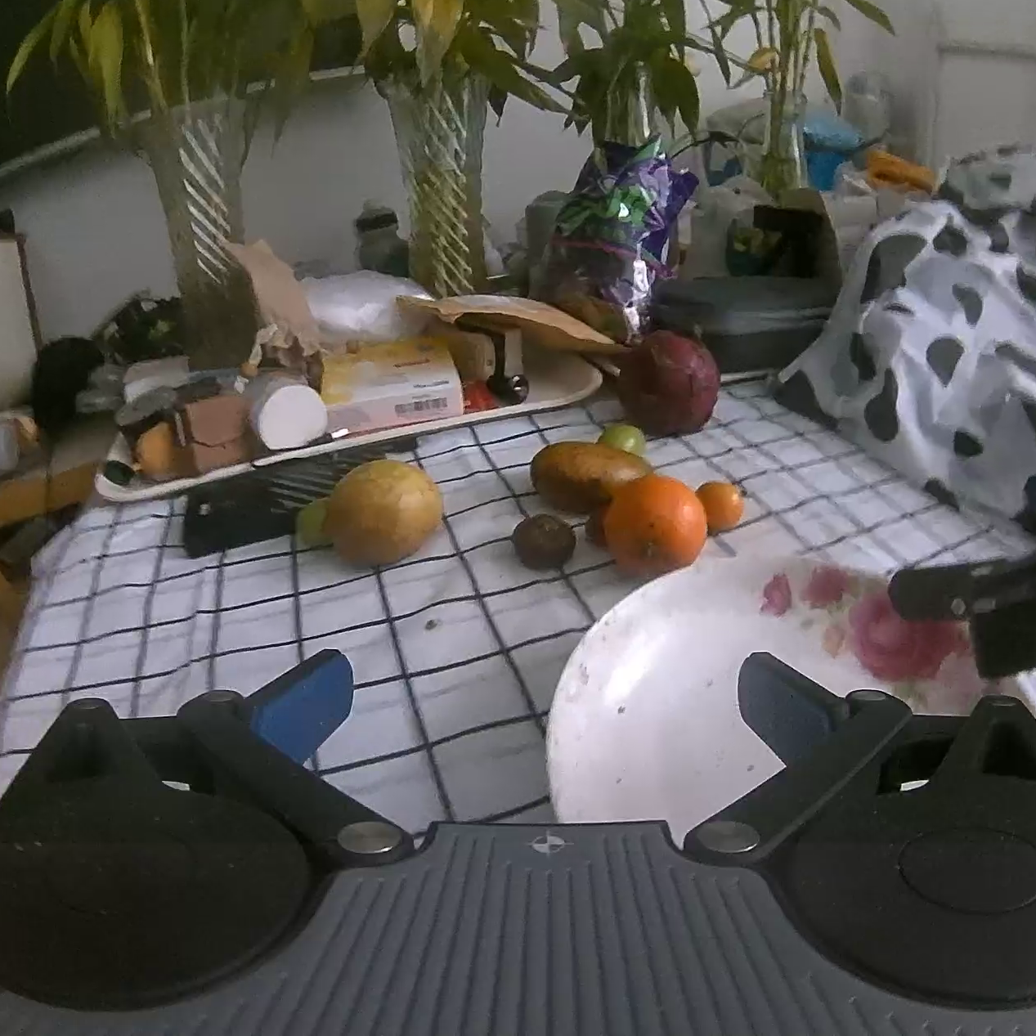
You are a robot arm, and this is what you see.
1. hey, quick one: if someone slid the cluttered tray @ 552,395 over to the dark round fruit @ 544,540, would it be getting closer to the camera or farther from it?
Closer.
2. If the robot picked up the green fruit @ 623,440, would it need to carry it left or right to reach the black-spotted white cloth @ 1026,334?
Right.
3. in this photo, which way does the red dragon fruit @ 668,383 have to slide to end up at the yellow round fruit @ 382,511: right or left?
Left.
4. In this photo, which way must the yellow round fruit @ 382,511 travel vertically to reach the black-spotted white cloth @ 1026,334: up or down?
Up.
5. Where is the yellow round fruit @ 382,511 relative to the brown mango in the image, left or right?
Left.
